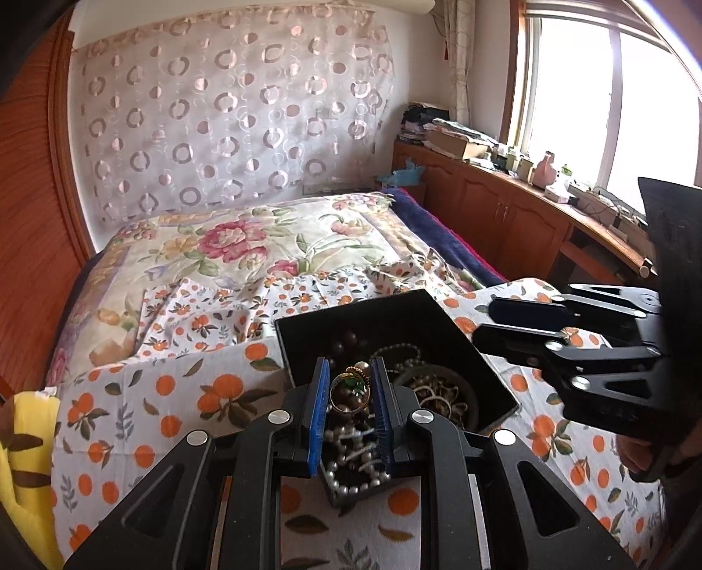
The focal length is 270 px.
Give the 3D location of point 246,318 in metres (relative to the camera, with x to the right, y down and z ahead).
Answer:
(-0.242, 0.047, 0.596)

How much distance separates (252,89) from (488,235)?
1.766m

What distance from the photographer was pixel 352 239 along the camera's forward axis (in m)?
0.963

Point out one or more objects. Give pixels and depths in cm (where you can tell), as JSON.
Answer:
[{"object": "black open box", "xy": [432, 312], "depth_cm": 21.5}, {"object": "orange-print cloth", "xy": [167, 395], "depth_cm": 18.4}, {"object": "yellow plush", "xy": [26, 443]}, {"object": "gold ring", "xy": [349, 390]}, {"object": "cabinet", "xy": [508, 212], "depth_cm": 122.2}, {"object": "floral quilt", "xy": [237, 241], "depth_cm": 91.3}]

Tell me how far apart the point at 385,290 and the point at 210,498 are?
675 millimetres

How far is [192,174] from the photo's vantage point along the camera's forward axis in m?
1.483

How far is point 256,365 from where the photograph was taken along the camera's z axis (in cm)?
22.2

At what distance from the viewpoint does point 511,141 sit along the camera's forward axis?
142.7 centimetres

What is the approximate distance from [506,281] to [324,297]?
2.030 ft

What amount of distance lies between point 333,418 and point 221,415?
9.6 centimetres

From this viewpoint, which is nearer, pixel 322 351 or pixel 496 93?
pixel 322 351

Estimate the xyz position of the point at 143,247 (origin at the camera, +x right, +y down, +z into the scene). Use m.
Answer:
(-0.809, -0.198, 0.811)

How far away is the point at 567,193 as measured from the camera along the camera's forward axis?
3.335ft

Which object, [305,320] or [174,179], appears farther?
[174,179]

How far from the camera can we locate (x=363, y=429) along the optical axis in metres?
0.164

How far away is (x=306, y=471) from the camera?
0.066 m

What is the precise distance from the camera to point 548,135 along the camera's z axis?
47.38 inches

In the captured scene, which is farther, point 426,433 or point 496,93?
point 496,93
